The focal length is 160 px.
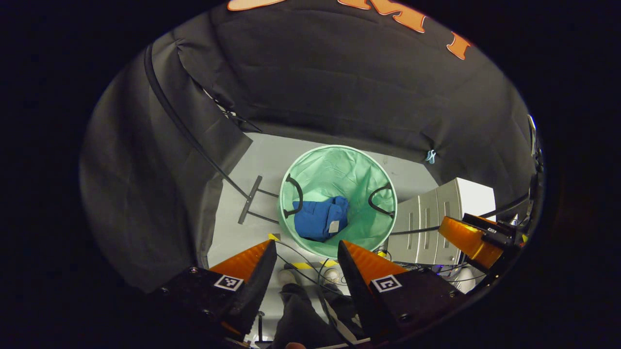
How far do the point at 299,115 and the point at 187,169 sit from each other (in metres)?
0.67

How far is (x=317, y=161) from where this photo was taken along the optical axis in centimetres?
50.8

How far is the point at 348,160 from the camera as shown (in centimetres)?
53.2

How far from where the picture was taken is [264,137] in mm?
1012

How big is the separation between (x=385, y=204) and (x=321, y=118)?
62.3cm

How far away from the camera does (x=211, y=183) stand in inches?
31.46

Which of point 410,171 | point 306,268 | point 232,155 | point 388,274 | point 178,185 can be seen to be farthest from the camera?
point 410,171

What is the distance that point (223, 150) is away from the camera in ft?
2.55

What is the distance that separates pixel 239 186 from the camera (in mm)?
856

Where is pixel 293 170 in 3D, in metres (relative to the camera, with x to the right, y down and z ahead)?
(-0.046, -0.018, 0.438)

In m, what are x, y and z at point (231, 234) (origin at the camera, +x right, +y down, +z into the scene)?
(-0.436, 0.365, 0.730)

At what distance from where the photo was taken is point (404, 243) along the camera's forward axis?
1.931 ft

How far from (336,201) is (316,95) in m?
0.62

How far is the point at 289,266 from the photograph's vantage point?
0.69 meters

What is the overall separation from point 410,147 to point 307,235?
0.98 meters

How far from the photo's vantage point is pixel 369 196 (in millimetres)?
567

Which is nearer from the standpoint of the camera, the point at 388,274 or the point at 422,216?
the point at 388,274

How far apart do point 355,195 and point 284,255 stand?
512 mm

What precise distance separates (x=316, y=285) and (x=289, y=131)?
1.06m

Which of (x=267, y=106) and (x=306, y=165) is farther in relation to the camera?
(x=267, y=106)

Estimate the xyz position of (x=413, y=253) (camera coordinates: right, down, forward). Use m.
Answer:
(0.459, 0.388, 0.496)

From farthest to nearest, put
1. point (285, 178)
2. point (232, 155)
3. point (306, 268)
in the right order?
point (232, 155), point (306, 268), point (285, 178)
